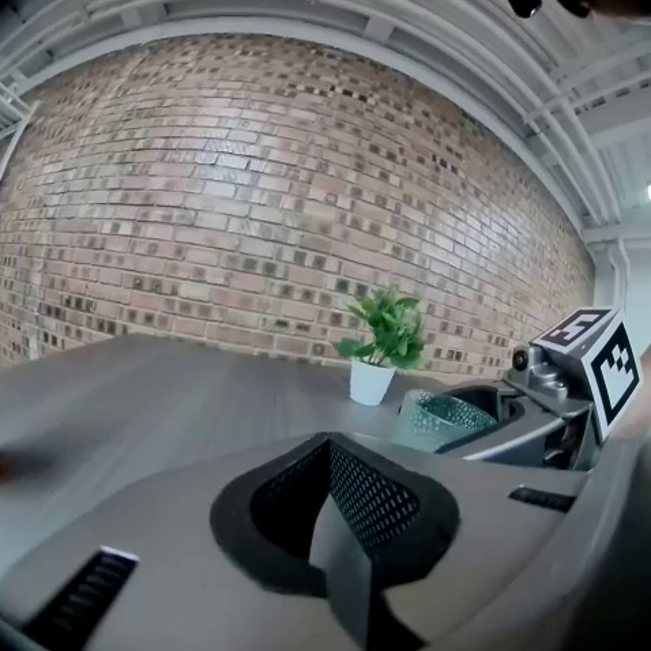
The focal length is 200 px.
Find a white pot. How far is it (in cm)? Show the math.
Pixel: (369, 383)
Edge pixels: (350, 380), (386, 387)
Span in the image = √((386 − 350)² + (387 − 380)²) = 37 px
Real span ≈ 8.5 cm
Depth = focal length × real span / span in the image = 200 × 8.5 / 37 = 45.9 cm
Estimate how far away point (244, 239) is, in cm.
61.9
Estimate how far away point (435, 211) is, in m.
0.771
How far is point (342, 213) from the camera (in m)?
0.683
